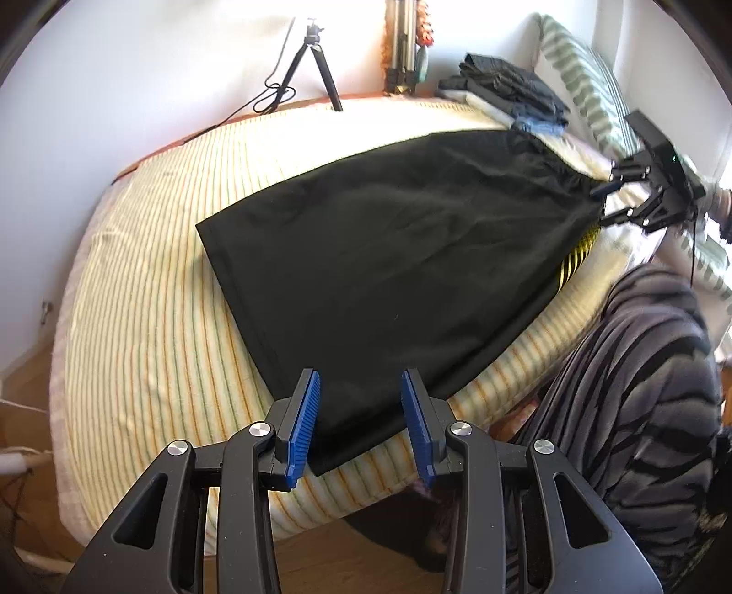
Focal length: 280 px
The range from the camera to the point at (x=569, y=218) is 0.208 m.
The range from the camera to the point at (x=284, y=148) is 0.302 m.
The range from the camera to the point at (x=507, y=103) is 0.370 m.
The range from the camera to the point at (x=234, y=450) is 0.064 m.
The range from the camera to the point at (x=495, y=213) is 0.211 m.
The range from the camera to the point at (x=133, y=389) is 0.133 m.
